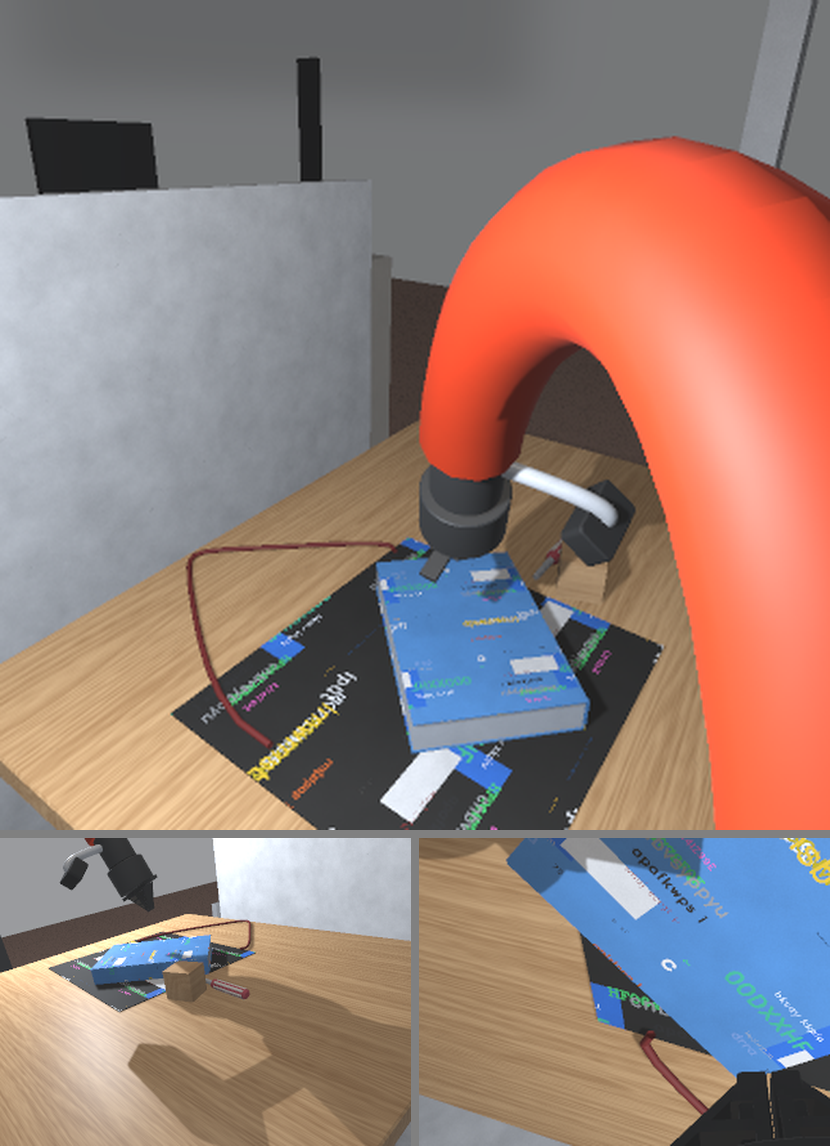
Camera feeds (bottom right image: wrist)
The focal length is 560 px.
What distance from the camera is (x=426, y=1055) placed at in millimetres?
516

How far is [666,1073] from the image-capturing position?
0.355 meters

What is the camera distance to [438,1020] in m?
0.458

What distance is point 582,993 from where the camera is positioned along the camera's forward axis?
1.140 ft

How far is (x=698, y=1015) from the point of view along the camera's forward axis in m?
0.258

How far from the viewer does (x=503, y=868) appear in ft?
0.990
